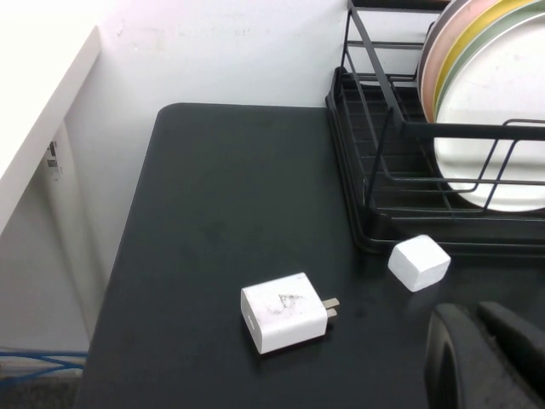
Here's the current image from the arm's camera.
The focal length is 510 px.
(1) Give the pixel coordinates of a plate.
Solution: (502, 94)
